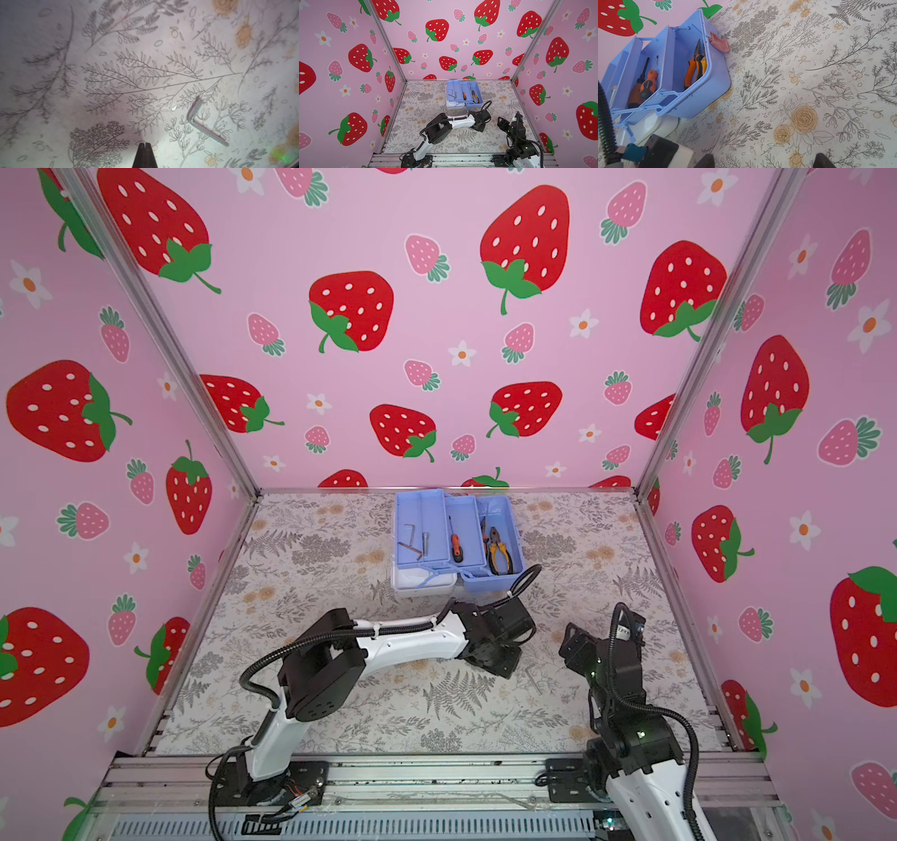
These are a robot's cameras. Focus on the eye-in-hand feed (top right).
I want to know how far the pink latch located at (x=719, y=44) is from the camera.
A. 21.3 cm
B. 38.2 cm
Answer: B
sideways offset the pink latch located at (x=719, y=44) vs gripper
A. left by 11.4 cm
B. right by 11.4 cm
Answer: A
